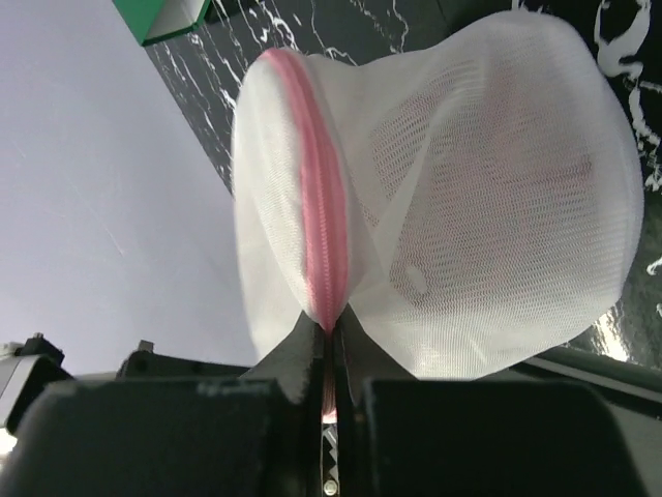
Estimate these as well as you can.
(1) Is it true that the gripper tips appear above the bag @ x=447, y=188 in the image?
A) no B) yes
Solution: A) no
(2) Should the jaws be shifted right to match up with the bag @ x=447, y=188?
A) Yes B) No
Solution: A) Yes
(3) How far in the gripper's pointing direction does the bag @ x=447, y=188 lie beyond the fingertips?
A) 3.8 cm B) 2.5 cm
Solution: A) 3.8 cm
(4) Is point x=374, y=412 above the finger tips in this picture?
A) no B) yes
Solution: A) no
